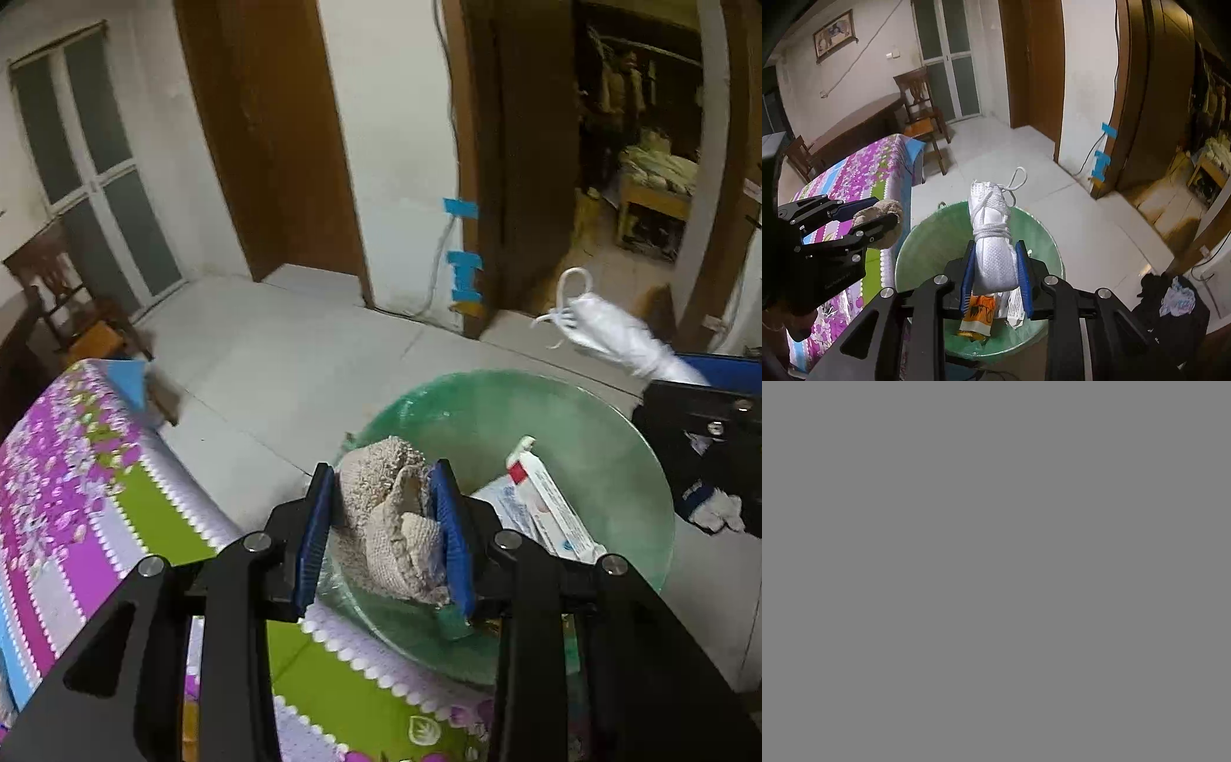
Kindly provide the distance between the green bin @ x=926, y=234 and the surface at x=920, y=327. about 26.4cm
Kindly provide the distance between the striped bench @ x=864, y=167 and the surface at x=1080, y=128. about 126.3cm
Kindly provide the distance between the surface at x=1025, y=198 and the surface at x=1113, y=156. about 68.8cm
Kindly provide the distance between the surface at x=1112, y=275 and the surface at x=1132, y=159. about 83.3cm
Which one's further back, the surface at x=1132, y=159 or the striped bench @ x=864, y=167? the surface at x=1132, y=159
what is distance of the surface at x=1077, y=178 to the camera about 134.9cm
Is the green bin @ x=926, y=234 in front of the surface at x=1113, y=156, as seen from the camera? yes
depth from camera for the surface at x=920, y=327 about 4.6cm
